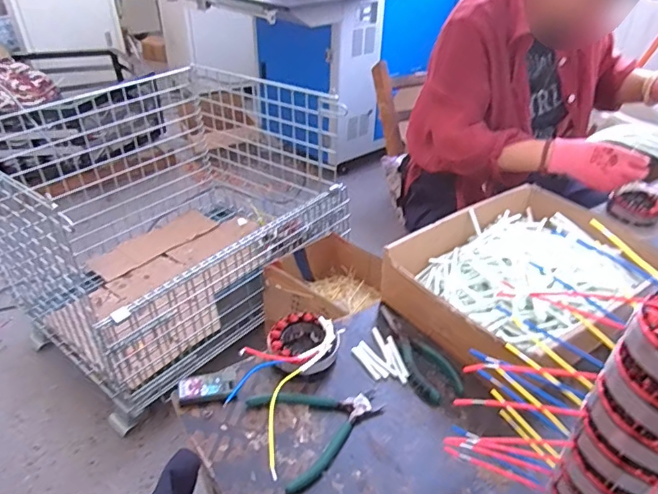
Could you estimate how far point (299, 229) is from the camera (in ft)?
4.351

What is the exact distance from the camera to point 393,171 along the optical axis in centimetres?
126.4

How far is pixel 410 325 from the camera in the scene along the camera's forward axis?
66.4 centimetres

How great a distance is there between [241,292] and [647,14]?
1683 mm

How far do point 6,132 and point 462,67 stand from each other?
1.212 meters

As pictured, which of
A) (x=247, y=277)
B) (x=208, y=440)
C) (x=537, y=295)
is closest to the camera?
(x=208, y=440)

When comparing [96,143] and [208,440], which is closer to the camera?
[208,440]

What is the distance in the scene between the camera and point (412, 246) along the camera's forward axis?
69.0 cm

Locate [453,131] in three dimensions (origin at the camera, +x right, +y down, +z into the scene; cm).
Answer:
(24.7, -22.9, 99.8)

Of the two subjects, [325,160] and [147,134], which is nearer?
[325,160]

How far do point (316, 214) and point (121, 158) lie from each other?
0.677 metres

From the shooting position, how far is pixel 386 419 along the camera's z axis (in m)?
0.541

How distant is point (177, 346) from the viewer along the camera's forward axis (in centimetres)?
112.3

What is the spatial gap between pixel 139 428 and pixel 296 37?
1.697 meters

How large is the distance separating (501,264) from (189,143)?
4.209 feet

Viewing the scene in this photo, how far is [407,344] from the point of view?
2.029 ft

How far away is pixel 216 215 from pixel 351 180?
0.742 meters

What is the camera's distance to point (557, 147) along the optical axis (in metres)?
0.896

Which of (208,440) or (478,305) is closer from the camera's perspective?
(208,440)

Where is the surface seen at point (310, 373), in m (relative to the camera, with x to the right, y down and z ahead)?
(-0.022, 0.154, 0.582)

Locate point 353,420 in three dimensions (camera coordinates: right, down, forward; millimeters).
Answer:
(27, 193, 531)

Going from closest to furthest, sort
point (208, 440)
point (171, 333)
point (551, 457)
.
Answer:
1. point (551, 457)
2. point (208, 440)
3. point (171, 333)

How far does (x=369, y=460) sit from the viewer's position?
501mm
